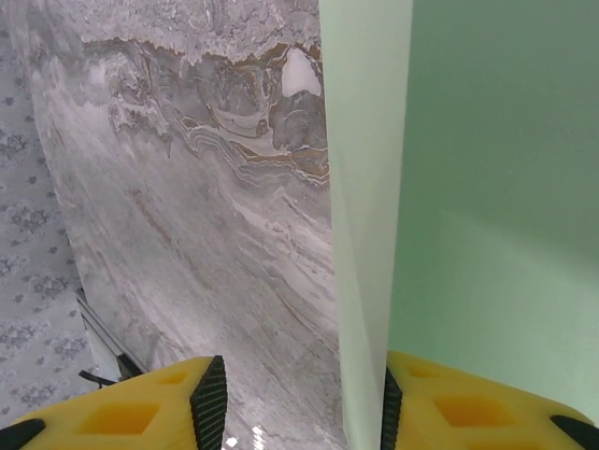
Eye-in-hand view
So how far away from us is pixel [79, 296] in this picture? around 682 millimeters
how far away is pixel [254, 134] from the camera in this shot around 189 millimeters
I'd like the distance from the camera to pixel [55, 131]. around 471 millimeters
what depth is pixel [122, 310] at around 482 millimeters
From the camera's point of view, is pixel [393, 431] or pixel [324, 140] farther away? pixel [324, 140]
